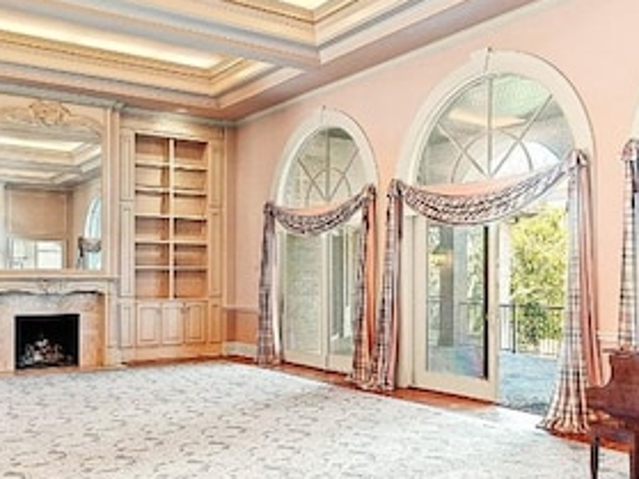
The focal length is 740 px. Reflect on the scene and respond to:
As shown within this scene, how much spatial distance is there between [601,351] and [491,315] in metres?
1.29

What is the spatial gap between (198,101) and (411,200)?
3.51m

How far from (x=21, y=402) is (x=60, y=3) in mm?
3455

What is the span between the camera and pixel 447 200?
268 inches

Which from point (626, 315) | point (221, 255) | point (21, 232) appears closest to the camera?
point (626, 315)

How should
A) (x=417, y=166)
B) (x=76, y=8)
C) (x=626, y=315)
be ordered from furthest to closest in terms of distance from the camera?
(x=417, y=166) > (x=76, y=8) > (x=626, y=315)

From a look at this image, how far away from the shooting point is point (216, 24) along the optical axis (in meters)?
6.80

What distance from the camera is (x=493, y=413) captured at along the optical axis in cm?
604

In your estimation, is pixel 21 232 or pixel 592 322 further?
pixel 21 232

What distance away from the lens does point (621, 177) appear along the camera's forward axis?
214 inches

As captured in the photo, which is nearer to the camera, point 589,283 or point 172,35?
point 589,283

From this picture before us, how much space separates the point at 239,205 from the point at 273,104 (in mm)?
1607

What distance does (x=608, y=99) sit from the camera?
558 centimetres

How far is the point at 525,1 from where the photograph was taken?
19.8 feet

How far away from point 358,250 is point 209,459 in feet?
13.4

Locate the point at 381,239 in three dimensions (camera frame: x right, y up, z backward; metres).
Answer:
(0.64, -0.01, -7.68)

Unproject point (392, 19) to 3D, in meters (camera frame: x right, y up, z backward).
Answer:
(0.65, 1.95, -6.68)

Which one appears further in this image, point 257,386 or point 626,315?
point 257,386

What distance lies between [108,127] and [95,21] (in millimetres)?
2792

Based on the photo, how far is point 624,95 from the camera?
5469 millimetres

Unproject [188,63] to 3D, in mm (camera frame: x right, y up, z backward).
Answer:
(-1573, 2106, -8900)

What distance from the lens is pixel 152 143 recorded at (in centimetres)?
999

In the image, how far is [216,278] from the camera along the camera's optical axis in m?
10.3
